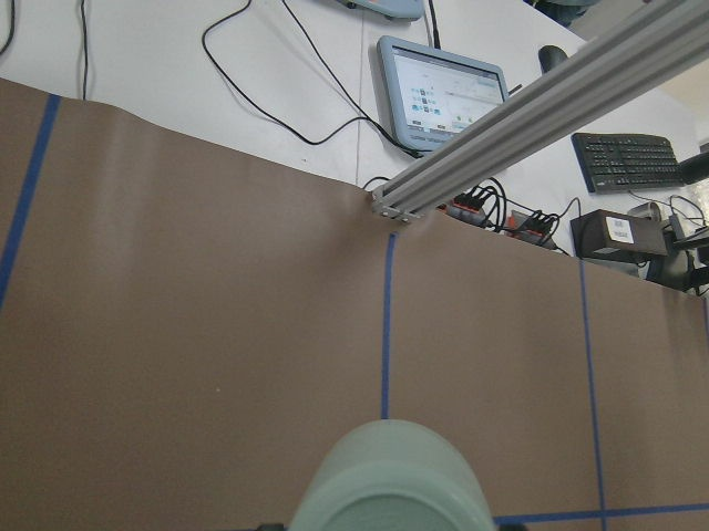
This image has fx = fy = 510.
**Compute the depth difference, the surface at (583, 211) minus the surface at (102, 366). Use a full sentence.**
Compared with the surface at (102, 366), the surface at (583, 211) is farther from the lens by 65.7cm.

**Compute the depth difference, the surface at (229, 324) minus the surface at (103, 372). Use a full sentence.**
Compared with the surface at (103, 372), the surface at (229, 324) is farther from the lens by 7.2cm.

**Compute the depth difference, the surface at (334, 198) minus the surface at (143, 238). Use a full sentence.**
Compared with the surface at (143, 238), the surface at (334, 198) is farther from the lens by 13.3cm.

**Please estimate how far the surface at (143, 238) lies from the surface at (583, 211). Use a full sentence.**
The distance separating the surface at (143, 238) and the surface at (583, 211) is roughly 93.5cm.

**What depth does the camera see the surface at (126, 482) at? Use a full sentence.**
As far as I can tell, the surface at (126, 482) is 44.6cm from the camera.

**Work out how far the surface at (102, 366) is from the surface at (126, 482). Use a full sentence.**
Between the surface at (102, 366) and the surface at (126, 482), the distance is 10.3cm.

